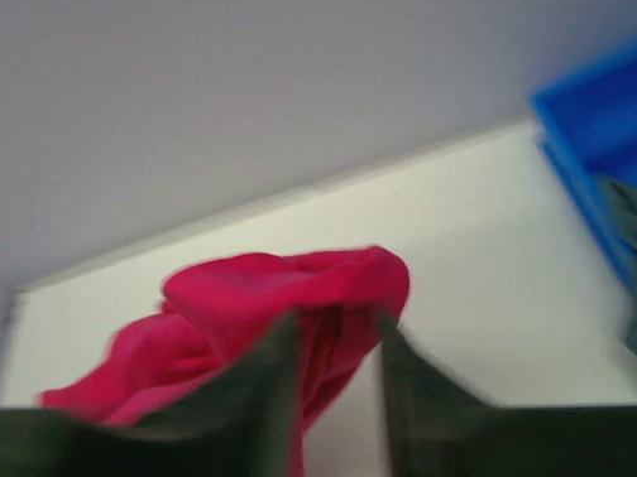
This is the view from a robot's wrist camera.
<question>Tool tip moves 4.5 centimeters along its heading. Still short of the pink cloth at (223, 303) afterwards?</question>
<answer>No.</answer>
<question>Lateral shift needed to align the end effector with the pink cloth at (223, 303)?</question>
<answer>Left by 1.6 inches.</answer>
